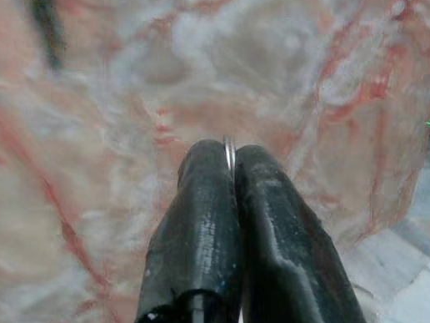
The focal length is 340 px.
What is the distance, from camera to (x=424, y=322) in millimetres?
870

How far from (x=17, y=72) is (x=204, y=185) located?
341mm

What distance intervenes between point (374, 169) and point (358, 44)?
0.29 m

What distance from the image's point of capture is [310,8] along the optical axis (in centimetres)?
45.6

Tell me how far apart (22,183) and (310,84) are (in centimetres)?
41.7

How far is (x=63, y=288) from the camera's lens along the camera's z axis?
1.531ft

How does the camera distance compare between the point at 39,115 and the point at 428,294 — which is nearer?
the point at 39,115

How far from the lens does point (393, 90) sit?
2.017ft

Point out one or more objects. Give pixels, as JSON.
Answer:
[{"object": "key ring", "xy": [228, 149]}]

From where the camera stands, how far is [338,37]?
19.70 inches

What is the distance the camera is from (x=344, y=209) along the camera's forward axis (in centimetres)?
71.5

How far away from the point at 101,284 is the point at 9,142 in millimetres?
252

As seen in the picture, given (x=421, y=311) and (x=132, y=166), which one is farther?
(x=421, y=311)

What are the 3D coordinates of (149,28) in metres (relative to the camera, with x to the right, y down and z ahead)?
(-0.073, -0.149, 0.370)

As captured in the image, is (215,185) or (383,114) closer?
(215,185)

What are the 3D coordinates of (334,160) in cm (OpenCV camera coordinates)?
(22.0, -0.2, 62.1)

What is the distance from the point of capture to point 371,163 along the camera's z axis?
688 millimetres

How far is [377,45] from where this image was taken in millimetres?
545
